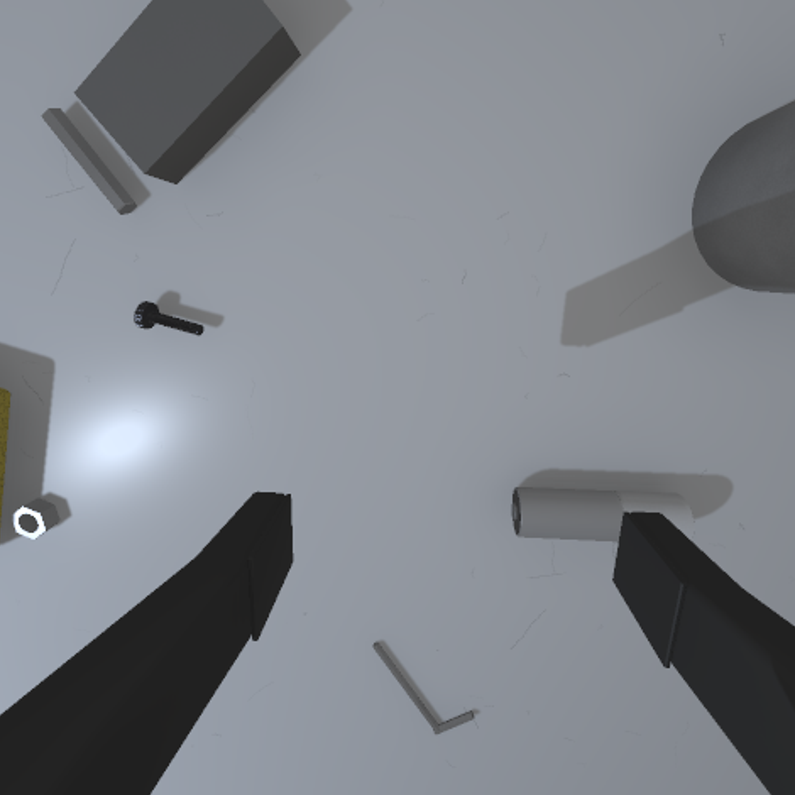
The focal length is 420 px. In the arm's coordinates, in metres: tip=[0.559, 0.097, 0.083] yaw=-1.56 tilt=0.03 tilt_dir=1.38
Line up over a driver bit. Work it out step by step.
Driver bit: at (88, 159)
Where the gripper would land: (446, 422)
Offset right in the image ≈ -0.151 m
Offset up in the image ≈ 0.108 m
Image right, in the arm's axes = (cos(yaw), sin(yaw)) = (cos(-1.56), sin(-1.56)) = (0.011, -1.000)
Image up, in the arm's axes = (-sin(yaw), cos(yaw)) = (1.000, 0.011)
Move = offset right · image right + offset up · image up = -0.151 · (0.011, -1.000) + 0.108 · (1.000, 0.011) = (0.106, 0.152) m
Goal = tip + move = (0.559, 0.097) + (0.106, 0.152) = (0.665, 0.249) m
Distance to move = √(0.106² + 0.152²) = 0.185 m
Lined up before moving (within 0.02 m)? 0.185 ≥ 0.02, so no
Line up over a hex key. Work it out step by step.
Hex key: at (416, 699)
Where the gripper would land: (446, 422)
Offset right in the image ≈ -0.009 m
Offset up in the image ≈ -0.155 m
Image right, in the arm's axes = (cos(yaw), sin(yaw)) = (cos(-1.56), sin(-1.56)) = (0.011, -1.000)
Image up, in the arm's axes = (-sin(yaw), cos(yaw)) = (1.000, 0.011)
Move = offset right · image right + offset up · image up = -0.009 · (0.011, -1.000) + (-0.155) · (1.000, 0.011) = (-0.155, 0.007) m
Goal = tip + move = (0.559, 0.097) + (-0.155, 0.007) = (0.404, 0.104) m
Distance to move = √((-0.155)² + 0.007²) = 0.155 m
Lined up before moving (within 0.02 m)? 0.155 ≥ 0.02, so no
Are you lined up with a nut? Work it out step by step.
Nut: at (31, 521)
Where the gripper would land: (446, 422)
Offset right in the image ≈ -0.210 m
Offset up in the image ≈ -0.065 m
Image right, in the arm's axes = (cos(yaw), sin(yaw)) = (cos(-1.56), sin(-1.56)) = (0.011, -1.000)
Image up, in the arm's axes = (-sin(yaw), cos(yaw)) = (1.000, 0.011)
Move = offset right · image right + offset up · image up = -0.210 · (0.011, -1.000) + (-0.065) · (1.000, 0.011) = (-0.067, 0.209) m
Goal = tip + move = (0.559, 0.097) + (-0.067, 0.209) = (0.492, 0.306) m
Distance to move = √((-0.067)² + 0.209²) = 0.219 m
Lined up (within 0.02 m)? 0.219 ≥ 0.02, so no
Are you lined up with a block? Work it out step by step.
Block: at (188, 66)
Where the gripper would land: (446, 422)
Offset right in the image ≈ -0.099 m
Offset up in the image ≈ 0.135 m
Image right, in the arm's axes = (cos(yaw), sin(yaw)) = (cos(-1.56), sin(-1.56)) = (0.011, -1.000)
Image up, in the arm's axes = (-sin(yaw), cos(yaw)) = (1.000, 0.011)
Move = offset right · image right + offset up · image up = -0.099 · (0.011, -1.000) + 0.135 · (1.000, 0.011) = (0.134, 0.100) m
Goal = tip + move = (0.559, 0.097) + (0.134, 0.100) = (0.693, 0.197) m
Distance to move = √(0.134² + 0.100²) = 0.167 m
Lined up (within 0.02 m)? 0.167 ≥ 0.02, so no
